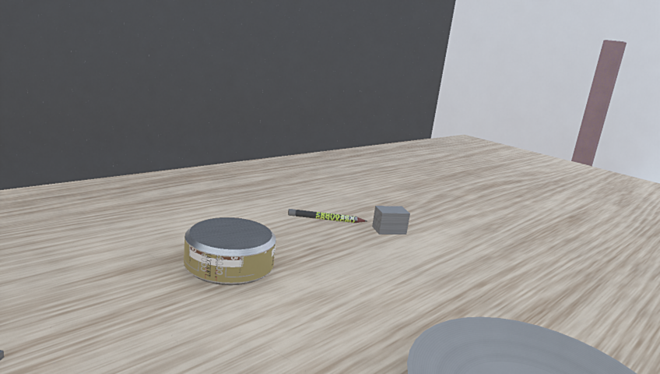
Relative to the camera, the block @ (x=391, y=220) sits at a depth of 60.9 centimeters.
Looking at the pen @ (x=324, y=216) and point (x=218, y=266), what sits nearer the lens is point (x=218, y=266).
The distance of point (x=218, y=266) from the can @ (x=229, y=251) is about 1.6 centimeters.
Comparing how far point (x=331, y=198) and point (x=552, y=344) are from the camera, the nearer is point (x=552, y=344).
The can @ (x=229, y=251) and point (x=77, y=97) differ in depth, and the closer of them is the can @ (x=229, y=251).
A straight line from the block @ (x=391, y=220) to point (x=229, y=259) would be 23.4 centimeters long.
Point (x=331, y=198) and the pen @ (x=324, y=216) sit about 9.2 centimeters from each other.
